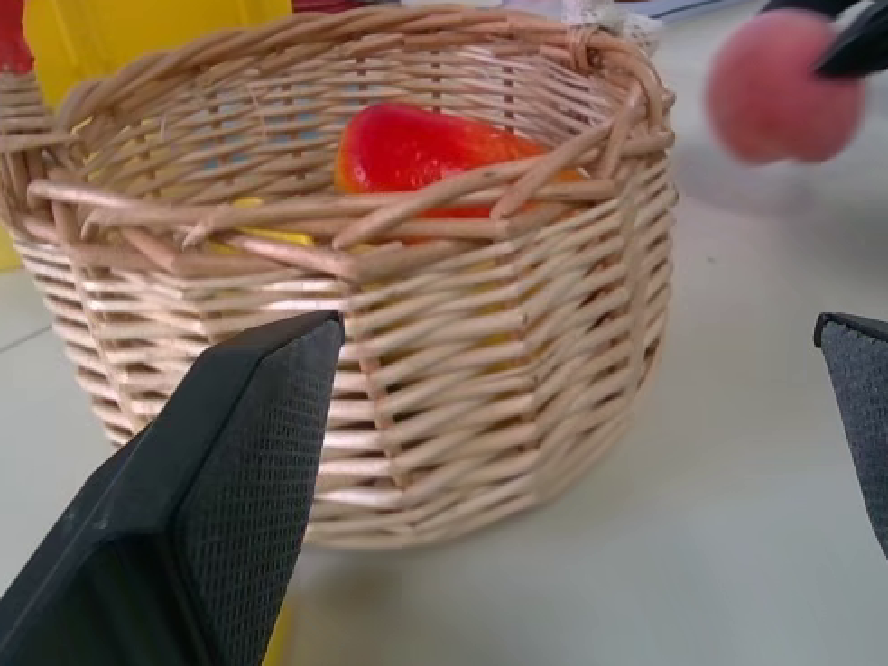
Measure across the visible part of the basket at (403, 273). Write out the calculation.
True size ≈ 16.9 cm
Edges: (57, 329), (670, 230)
Size in the image = √((670 - 57)² + (329 - 230)²) = 621 px
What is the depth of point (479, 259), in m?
0.16
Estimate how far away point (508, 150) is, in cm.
25.4
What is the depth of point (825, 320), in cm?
10.2
